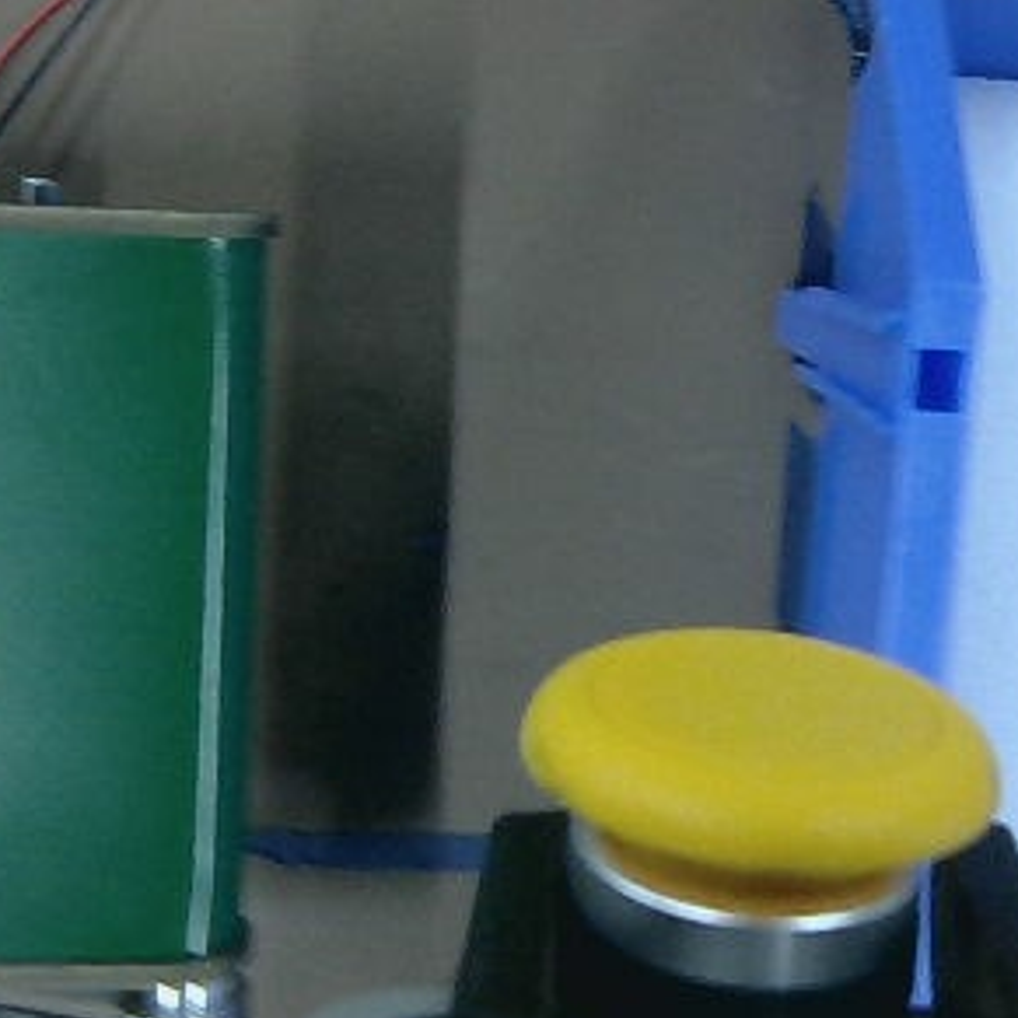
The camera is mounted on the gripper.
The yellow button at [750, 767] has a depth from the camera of 13.8cm.
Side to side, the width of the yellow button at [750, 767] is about 4.1cm.
